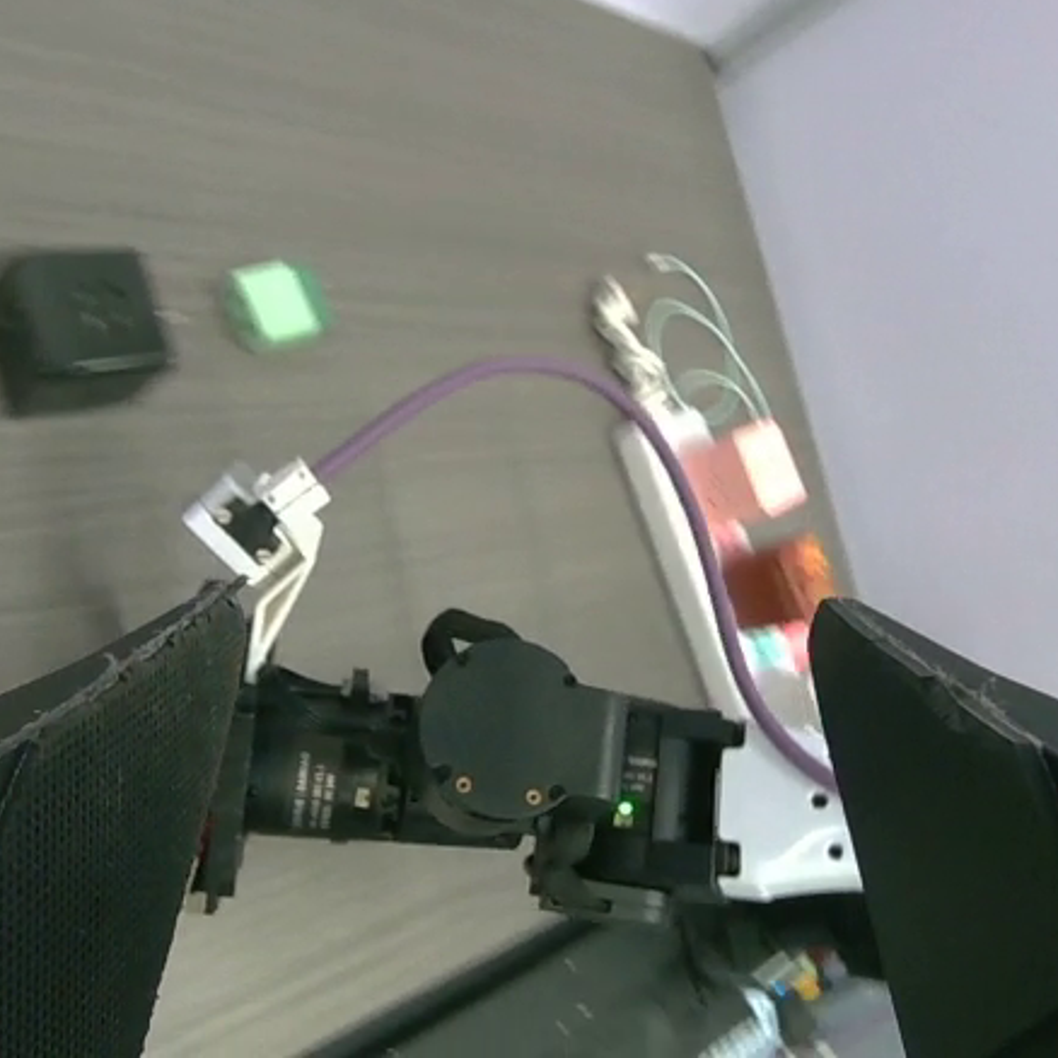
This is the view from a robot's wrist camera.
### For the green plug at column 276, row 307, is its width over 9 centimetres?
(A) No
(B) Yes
(A) No

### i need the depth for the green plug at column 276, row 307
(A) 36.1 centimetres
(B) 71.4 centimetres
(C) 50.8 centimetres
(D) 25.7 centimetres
(C) 50.8 centimetres

